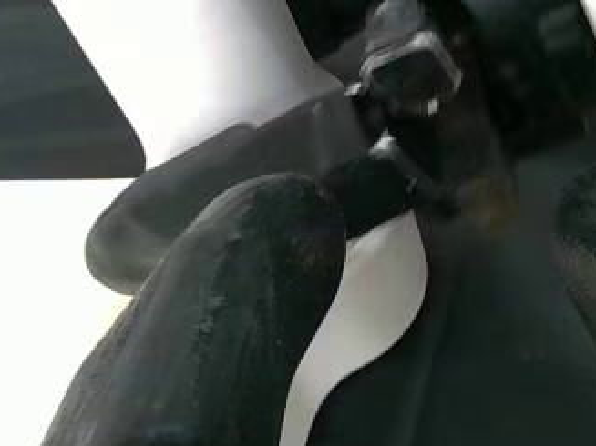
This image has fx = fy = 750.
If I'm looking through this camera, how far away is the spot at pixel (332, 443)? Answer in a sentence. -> The spot at pixel (332, 443) sits about 7.9 inches away.
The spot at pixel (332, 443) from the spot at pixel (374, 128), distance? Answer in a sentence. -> My estimate is 4.6 inches.
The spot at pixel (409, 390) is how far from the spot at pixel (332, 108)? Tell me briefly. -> Around 4.4 inches, point to point.
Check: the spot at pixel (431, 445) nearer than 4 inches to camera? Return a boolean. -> False
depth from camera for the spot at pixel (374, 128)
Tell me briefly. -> About 4.4 inches from the camera.
